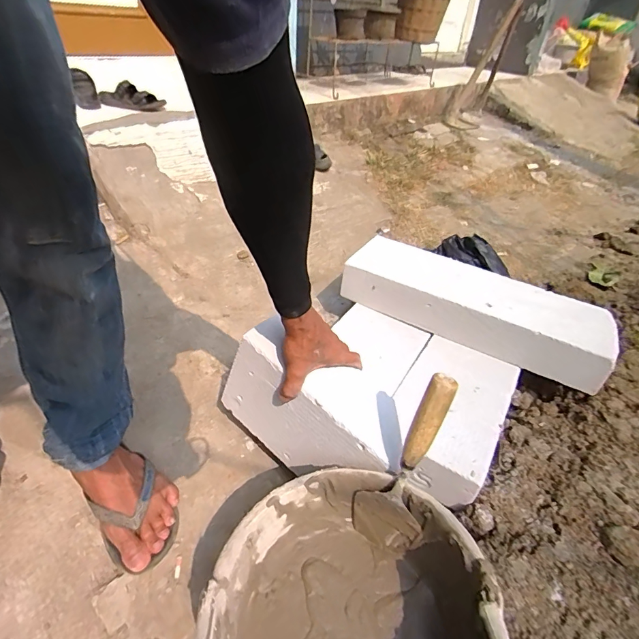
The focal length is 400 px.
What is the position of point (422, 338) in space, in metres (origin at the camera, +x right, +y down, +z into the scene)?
(0.228, 0.041, 0.883)

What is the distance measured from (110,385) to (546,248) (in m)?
1.415

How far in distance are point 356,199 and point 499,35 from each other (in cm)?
139.3

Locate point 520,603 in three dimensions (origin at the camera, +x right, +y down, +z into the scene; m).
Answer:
(0.256, 0.363, 0.511)

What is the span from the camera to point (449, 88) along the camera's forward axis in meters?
2.222

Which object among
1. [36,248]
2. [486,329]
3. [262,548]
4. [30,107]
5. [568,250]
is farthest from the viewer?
[568,250]

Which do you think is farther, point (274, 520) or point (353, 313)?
point (353, 313)

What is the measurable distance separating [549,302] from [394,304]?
31.5cm

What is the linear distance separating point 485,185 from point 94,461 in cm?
175.1

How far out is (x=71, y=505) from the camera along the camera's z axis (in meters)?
0.604

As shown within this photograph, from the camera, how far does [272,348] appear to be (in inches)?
22.19

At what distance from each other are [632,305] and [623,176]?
3.780 ft

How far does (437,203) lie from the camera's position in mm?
1549

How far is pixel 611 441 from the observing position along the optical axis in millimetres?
681

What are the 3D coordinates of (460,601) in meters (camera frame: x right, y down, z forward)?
(0.138, 0.277, 0.393)

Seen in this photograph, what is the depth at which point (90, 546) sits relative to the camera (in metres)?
0.566

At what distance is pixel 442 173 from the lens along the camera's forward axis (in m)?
1.761

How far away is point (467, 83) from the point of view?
7.526 ft

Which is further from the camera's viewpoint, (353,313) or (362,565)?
(353,313)

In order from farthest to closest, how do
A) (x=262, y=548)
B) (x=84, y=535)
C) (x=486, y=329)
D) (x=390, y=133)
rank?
(x=390, y=133), (x=486, y=329), (x=84, y=535), (x=262, y=548)

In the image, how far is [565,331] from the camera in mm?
753

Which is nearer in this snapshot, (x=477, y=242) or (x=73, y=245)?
(x=73, y=245)

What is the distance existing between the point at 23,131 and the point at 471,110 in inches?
99.01
